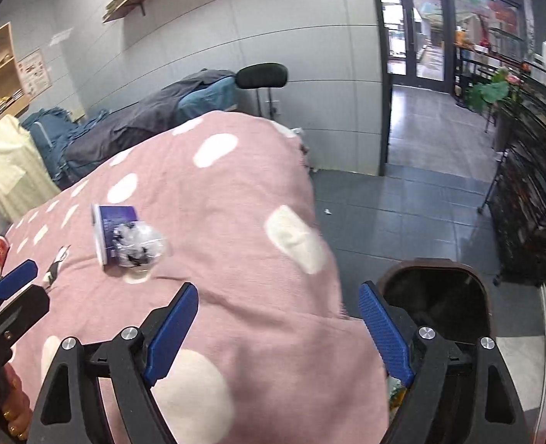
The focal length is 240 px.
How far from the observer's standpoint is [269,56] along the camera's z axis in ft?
3.431

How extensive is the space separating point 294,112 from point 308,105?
97 mm

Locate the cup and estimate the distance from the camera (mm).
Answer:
[115,232], 232 mm

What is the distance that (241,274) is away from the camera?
0.558 ft

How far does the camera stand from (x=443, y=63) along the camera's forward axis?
249.1cm

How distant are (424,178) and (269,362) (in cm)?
152.3

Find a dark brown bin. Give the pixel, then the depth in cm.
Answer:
[436, 294], 35.8 cm

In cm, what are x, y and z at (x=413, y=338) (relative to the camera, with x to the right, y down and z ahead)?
(5.1, 4.2, 6.8)

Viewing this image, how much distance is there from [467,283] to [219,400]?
412mm

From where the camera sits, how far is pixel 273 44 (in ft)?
3.244

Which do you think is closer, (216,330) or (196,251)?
(216,330)

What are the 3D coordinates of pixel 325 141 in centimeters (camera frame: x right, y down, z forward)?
(30.4, -47.4, 132.1)

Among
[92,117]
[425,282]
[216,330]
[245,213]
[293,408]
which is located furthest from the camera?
[92,117]

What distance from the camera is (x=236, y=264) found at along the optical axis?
0.586 ft

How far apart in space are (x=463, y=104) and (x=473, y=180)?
2514mm

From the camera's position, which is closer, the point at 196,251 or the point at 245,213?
the point at 196,251

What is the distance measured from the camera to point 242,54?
1084 mm

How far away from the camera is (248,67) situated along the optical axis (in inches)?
41.34

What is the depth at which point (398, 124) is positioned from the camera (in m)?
2.054
